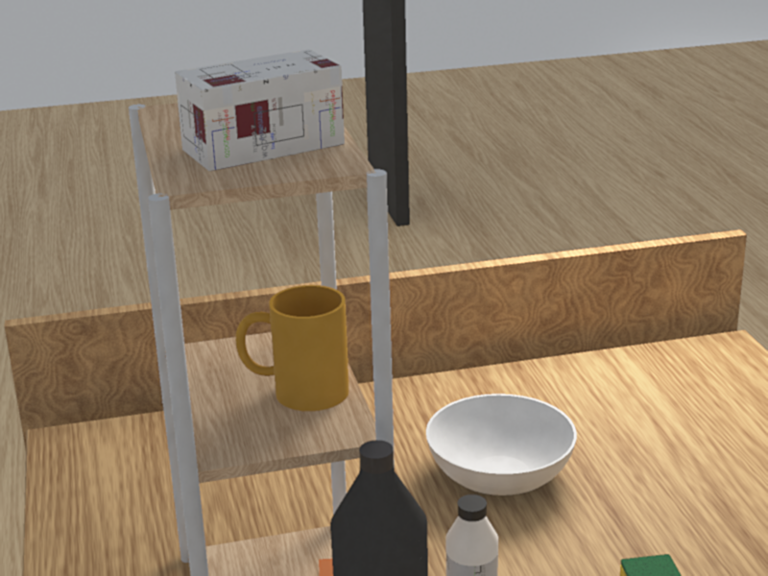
Work out how far the mug at x=303, y=347 is from the camera's viewpoint.
a. 1.23m
b. 1.77m
a

What's farther from the viewpoint: the bowl at x=501, y=443 or the bottle at x=471, y=540?
a. the bottle
b. the bowl
b

Between the bowl at x=501, y=443 and the box at x=260, y=108, what's the distance?
a. 0.74m
b. 1.20m
c. 1.94m
d. 0.45m
a

For this image, is the point at x=491, y=167 less than 10m away from the camera?
a. No
b. Yes
b

Give me the depth of the point at x=748, y=297.
a. 9.09m
b. 14.09m
c. 5.86m
d. 3.78m
d

